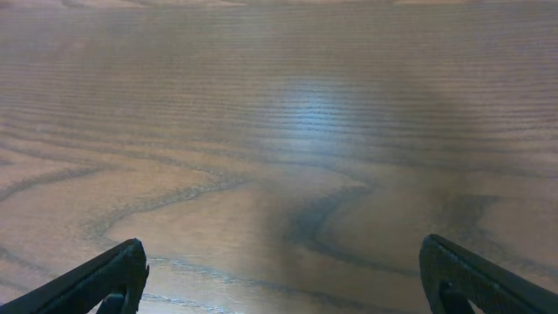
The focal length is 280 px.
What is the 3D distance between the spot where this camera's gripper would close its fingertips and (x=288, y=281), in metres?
0.08

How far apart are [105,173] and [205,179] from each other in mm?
77

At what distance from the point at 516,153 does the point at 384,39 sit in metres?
0.13

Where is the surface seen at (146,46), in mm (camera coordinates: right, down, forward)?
(-121, -102, 262)

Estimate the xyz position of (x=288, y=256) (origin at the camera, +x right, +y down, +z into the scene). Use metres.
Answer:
(0.007, 0.062, 0.173)

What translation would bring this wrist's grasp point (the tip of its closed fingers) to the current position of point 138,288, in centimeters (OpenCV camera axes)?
(-4.6, 0.9, -0.1)

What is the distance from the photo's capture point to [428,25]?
0.785ft

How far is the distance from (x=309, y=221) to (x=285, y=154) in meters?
0.05

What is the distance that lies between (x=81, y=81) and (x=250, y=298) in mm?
235

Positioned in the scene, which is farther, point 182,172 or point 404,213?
point 182,172

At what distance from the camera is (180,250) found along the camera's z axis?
7.10 inches

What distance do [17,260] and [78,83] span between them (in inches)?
5.85

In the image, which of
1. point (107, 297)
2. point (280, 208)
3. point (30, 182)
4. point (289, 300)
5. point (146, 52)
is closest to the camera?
point (107, 297)

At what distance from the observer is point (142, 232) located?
18.8 cm

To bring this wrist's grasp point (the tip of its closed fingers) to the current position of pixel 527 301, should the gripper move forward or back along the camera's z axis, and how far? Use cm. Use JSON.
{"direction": "back", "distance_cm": 3.8}

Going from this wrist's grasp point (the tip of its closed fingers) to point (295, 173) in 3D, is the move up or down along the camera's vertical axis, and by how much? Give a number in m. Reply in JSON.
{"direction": "up", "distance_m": 0.023}

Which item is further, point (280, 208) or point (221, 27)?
point (221, 27)

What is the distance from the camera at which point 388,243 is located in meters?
0.17

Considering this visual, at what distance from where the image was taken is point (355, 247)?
0.17 m

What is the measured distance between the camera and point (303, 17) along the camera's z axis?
25.8 centimetres

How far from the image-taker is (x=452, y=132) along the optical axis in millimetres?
197

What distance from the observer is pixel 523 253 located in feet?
0.53

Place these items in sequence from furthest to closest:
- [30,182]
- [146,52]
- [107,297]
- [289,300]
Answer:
[146,52]
[30,182]
[289,300]
[107,297]

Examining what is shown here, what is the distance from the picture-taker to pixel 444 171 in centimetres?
18.6

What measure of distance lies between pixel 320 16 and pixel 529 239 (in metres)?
0.23

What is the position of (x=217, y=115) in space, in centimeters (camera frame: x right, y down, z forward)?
(-4.6, -3.1, 22.2)
